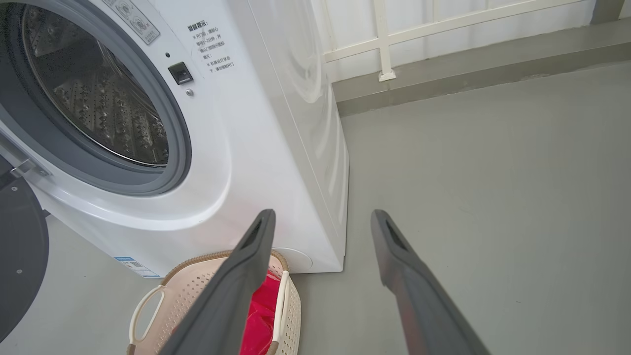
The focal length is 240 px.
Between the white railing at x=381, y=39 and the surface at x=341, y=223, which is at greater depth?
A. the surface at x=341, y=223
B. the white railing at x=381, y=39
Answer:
B
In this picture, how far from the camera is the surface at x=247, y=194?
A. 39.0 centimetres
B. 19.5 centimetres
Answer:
A
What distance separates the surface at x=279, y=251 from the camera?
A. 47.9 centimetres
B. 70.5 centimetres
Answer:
A
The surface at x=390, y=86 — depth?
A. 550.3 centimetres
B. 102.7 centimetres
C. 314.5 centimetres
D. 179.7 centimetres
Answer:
B
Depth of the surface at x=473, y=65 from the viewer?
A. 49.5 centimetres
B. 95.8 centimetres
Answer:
B
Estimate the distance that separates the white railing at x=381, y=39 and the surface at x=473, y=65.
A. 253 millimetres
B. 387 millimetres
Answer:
B
